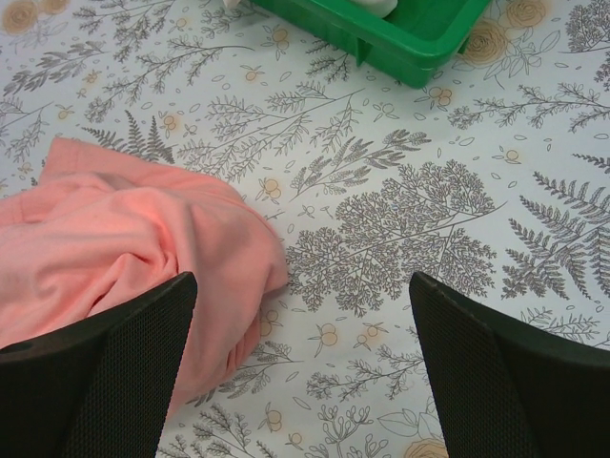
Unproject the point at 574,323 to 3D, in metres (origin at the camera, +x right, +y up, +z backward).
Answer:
(0.171, -0.058, -0.236)

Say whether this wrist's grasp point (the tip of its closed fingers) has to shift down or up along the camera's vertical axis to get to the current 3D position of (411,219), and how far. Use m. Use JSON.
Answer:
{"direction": "up", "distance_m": 0.028}

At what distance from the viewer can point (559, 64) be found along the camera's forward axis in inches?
10.49

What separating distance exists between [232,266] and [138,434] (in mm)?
130

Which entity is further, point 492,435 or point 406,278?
point 406,278

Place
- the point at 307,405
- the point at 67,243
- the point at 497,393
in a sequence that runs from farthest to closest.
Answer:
the point at 307,405
the point at 67,243
the point at 497,393

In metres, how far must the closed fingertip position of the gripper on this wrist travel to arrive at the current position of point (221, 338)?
0.080

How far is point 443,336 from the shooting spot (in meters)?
0.113

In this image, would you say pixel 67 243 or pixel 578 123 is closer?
pixel 67 243

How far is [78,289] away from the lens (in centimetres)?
20.4

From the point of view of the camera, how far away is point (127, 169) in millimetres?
306

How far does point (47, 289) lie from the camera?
0.203 metres

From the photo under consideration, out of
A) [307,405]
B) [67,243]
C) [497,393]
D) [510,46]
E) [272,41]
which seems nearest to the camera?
[497,393]

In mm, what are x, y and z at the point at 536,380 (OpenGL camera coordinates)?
(42, -27, -68)

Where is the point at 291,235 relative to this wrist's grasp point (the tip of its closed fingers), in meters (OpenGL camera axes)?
(-0.009, 0.018, -0.128)

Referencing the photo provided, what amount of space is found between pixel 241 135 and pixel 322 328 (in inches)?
6.40

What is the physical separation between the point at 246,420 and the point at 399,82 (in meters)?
0.271

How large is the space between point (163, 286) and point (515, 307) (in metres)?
0.221

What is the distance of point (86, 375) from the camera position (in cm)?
7.6

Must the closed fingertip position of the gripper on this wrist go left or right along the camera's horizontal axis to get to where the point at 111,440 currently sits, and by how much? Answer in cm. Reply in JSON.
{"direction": "left", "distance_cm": 4.3}

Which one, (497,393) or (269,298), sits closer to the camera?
(497,393)

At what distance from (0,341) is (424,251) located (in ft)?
0.859

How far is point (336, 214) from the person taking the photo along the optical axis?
27.4cm

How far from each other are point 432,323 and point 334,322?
0.469 ft

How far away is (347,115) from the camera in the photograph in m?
0.287

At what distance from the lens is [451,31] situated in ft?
0.718

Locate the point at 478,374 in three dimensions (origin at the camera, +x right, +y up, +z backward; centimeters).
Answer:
(4.2, -3.4, -9.0)
